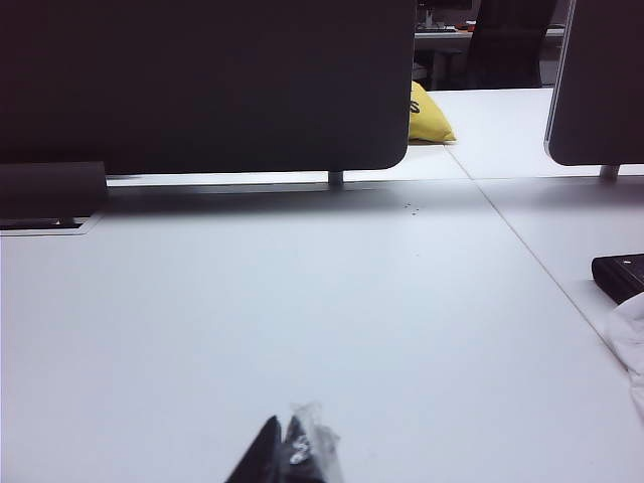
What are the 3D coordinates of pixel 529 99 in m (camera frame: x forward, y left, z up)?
(1.199, -0.526, 0.368)

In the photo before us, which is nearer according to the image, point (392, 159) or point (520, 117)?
point (392, 159)

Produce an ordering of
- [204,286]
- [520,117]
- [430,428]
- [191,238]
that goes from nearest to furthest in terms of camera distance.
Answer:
[430,428]
[204,286]
[191,238]
[520,117]

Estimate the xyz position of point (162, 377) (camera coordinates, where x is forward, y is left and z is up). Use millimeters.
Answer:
(328, 118, -98)

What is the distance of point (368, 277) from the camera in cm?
44.3

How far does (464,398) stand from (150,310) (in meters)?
0.267

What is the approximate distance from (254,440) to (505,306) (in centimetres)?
23.9

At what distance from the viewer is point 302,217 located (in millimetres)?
570

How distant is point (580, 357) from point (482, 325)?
0.071m

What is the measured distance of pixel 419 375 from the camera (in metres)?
0.324

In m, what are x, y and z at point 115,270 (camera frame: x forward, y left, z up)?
(0.465, 0.215, -0.030)

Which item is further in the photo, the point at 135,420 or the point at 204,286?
the point at 204,286

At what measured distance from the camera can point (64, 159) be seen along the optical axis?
0.622m

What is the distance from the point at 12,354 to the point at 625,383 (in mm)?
448

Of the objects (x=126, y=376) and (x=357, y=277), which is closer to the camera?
(x=126, y=376)

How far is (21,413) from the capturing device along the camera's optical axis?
30.2 cm

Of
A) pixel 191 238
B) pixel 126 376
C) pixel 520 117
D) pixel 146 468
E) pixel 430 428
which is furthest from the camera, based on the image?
pixel 520 117

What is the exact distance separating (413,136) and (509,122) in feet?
0.851

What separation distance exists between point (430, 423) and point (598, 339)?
0.541 ft

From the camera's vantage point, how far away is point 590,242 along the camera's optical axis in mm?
498

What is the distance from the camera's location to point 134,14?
543 mm

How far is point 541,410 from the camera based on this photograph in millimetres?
296

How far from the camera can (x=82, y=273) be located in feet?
1.509
